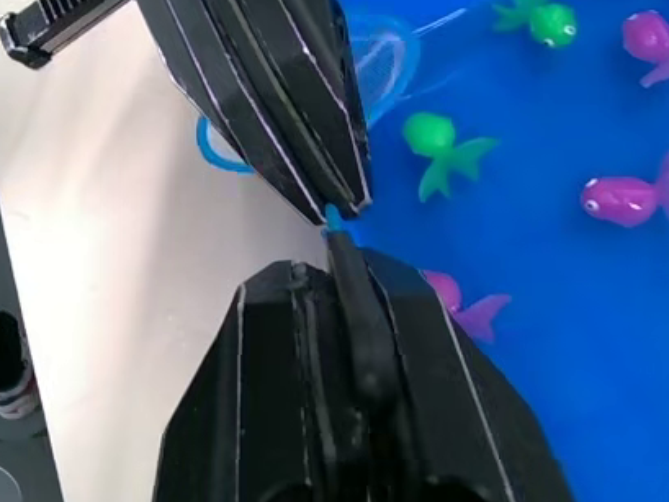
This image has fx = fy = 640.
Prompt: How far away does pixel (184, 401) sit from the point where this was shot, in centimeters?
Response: approximately 6.7 cm

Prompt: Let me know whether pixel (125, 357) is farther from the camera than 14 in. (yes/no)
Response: no

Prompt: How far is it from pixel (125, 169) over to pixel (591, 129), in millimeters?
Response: approximately 222 mm

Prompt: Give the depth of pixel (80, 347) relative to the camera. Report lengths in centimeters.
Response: approximately 28.7 cm

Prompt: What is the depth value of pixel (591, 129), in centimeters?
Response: approximately 24.0 cm

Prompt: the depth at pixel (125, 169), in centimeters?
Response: approximately 32.9 cm

